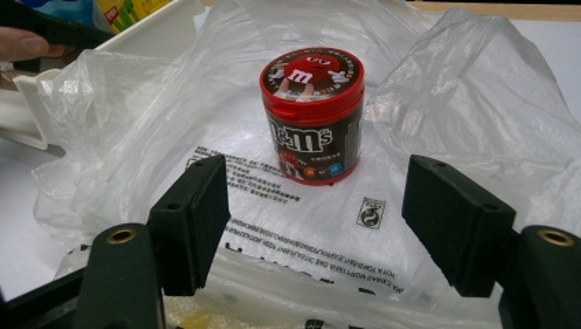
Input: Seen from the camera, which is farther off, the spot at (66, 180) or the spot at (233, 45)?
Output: The spot at (233, 45).
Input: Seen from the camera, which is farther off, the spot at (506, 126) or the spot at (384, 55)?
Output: The spot at (384, 55).
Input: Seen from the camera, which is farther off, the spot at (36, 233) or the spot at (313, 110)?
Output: The spot at (36, 233).
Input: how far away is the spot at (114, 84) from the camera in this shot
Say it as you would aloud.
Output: Two hundred twenty-six millimetres.
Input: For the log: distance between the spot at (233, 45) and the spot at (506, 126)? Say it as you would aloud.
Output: Two hundred fourteen millimetres.
